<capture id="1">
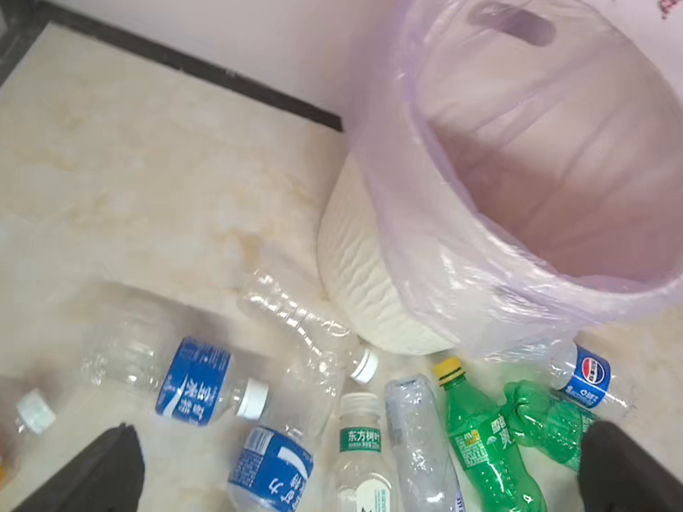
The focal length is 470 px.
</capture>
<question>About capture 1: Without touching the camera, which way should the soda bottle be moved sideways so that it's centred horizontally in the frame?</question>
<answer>left</answer>
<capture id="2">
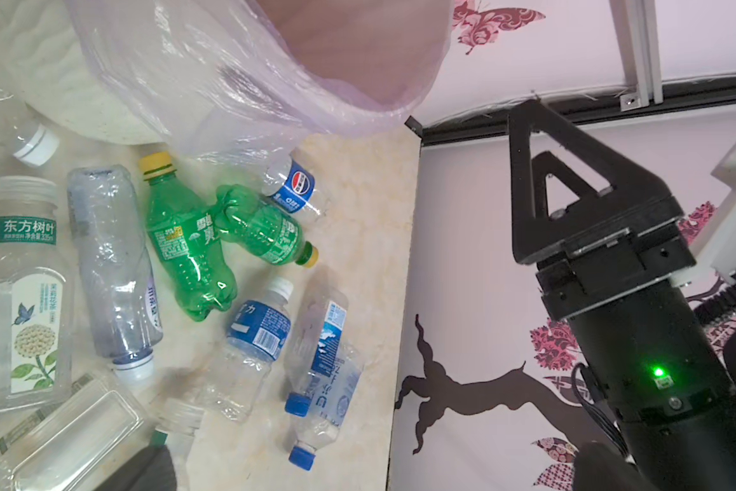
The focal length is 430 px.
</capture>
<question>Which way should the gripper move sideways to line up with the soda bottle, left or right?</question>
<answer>left</answer>
